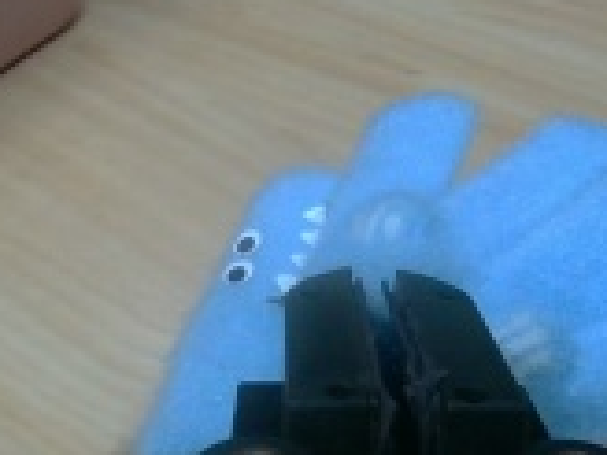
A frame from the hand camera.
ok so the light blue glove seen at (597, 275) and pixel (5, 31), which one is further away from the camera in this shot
pixel (5, 31)
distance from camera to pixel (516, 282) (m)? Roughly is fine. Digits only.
0.12
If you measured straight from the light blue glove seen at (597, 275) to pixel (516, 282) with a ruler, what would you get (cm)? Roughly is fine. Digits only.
1
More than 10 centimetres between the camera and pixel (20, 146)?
yes
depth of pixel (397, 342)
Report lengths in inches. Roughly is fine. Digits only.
4
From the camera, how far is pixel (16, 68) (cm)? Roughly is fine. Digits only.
35
